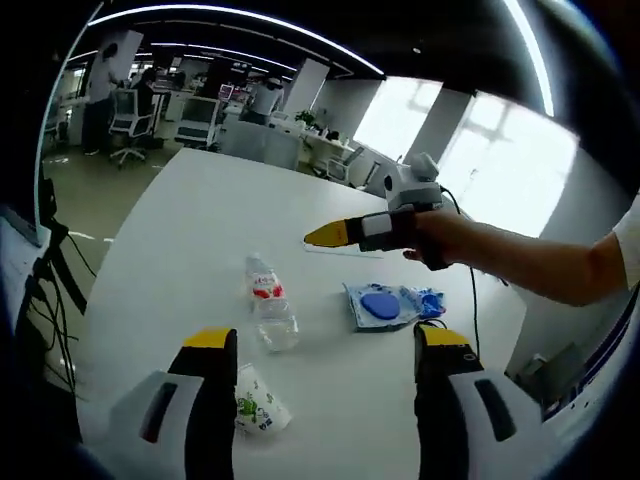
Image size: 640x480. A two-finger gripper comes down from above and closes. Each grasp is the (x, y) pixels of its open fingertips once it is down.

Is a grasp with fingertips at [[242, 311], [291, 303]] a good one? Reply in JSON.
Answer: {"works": true}

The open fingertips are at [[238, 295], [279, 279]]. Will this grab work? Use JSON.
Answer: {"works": true}

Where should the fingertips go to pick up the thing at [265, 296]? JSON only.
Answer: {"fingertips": [[236, 292], [284, 286]]}

